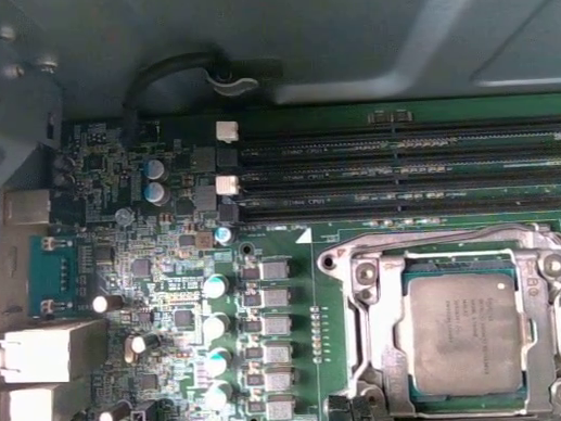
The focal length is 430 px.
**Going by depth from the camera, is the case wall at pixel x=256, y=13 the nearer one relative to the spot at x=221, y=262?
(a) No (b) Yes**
b

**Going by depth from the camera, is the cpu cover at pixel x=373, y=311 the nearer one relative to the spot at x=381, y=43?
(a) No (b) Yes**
a

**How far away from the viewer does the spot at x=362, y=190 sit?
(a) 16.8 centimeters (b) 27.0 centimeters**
a

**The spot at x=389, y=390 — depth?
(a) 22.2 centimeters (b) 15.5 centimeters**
b

